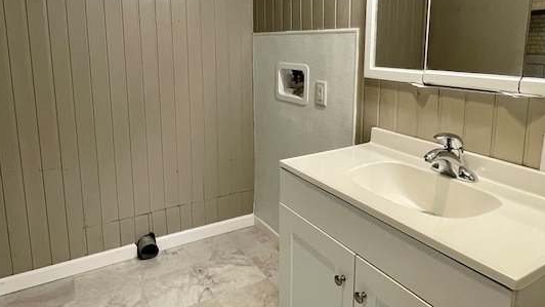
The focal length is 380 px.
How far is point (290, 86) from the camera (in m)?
2.096
